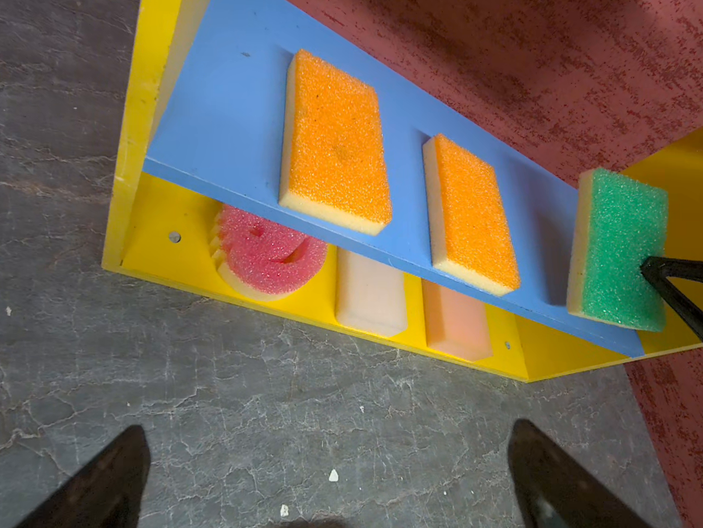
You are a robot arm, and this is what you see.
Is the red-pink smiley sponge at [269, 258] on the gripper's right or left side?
Pretty sure it's left.

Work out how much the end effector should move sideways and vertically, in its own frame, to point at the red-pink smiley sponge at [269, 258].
It's 1.8 inches to the left and 2.7 inches down.

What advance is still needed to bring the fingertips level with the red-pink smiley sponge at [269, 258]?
I'd say 8.1 inches.

